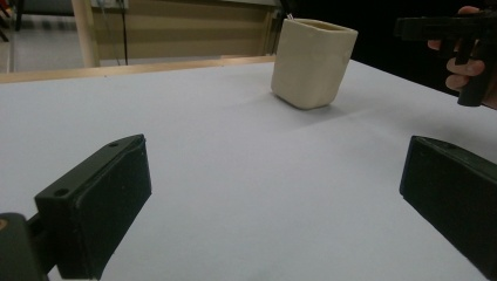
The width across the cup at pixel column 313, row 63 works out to 9.8cm.
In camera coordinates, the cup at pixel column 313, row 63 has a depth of 31.7cm.
